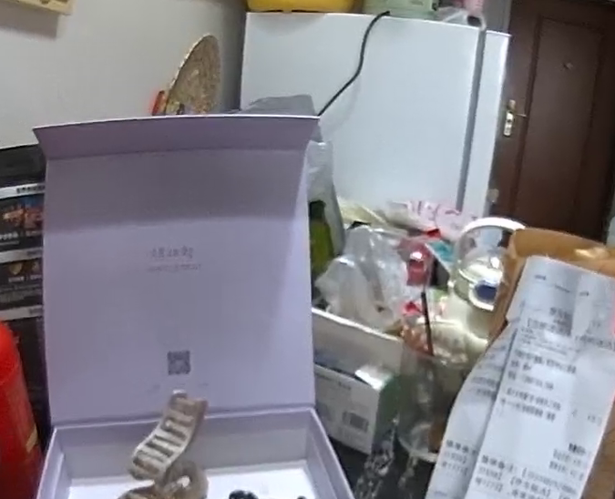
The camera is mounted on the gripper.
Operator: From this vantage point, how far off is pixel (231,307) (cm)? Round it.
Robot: Pixel (231,307) has a depth from the camera of 45 centimetres.
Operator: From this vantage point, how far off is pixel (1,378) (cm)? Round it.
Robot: Pixel (1,378) has a depth from the camera of 35 centimetres.
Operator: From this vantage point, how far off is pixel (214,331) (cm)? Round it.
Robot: Pixel (214,331) has a depth from the camera of 45 centimetres.
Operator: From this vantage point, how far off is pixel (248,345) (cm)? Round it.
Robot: Pixel (248,345) has a depth from the camera of 45 centimetres.
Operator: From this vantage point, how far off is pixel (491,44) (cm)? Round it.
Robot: Pixel (491,44) has a depth from the camera of 98 centimetres.
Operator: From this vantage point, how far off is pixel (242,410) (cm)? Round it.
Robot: Pixel (242,410) has a depth from the camera of 45 centimetres.
